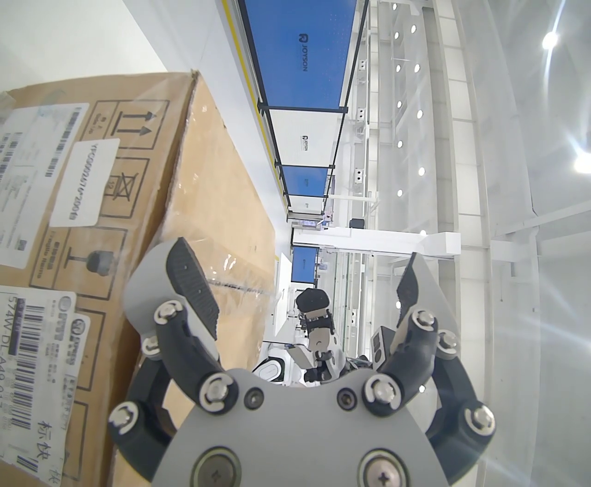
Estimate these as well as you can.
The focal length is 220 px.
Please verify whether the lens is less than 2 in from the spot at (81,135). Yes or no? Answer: no
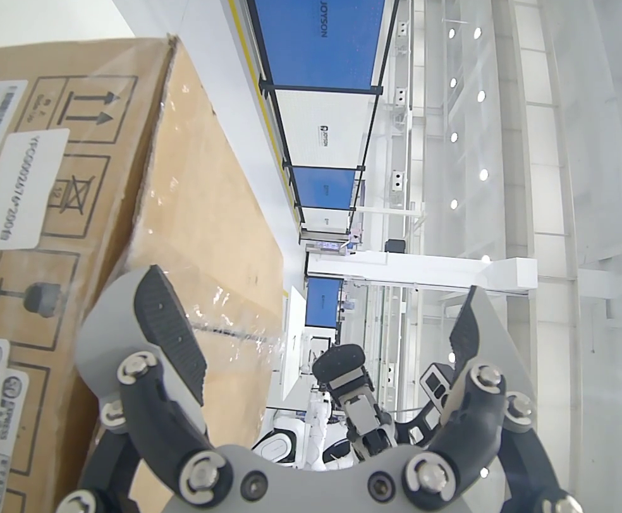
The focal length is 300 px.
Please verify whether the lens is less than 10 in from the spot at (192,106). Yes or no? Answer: yes
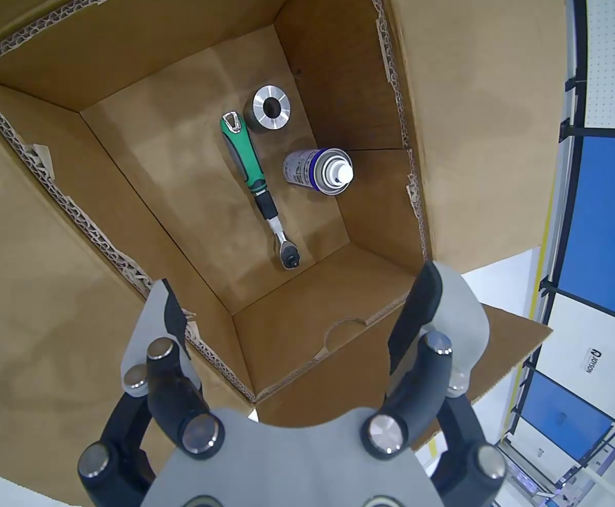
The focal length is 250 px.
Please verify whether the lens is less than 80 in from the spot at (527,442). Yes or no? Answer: no
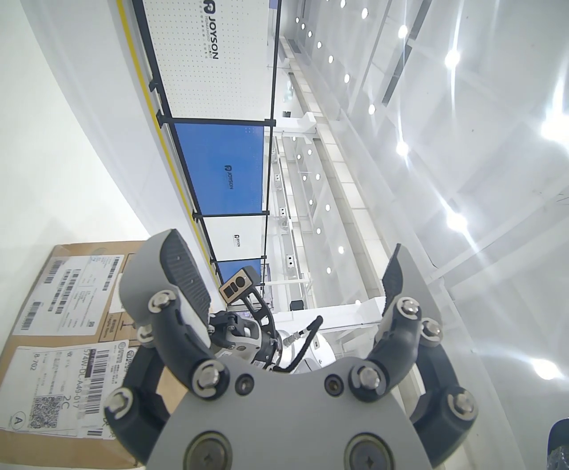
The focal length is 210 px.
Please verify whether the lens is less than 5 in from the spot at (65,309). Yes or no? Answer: no
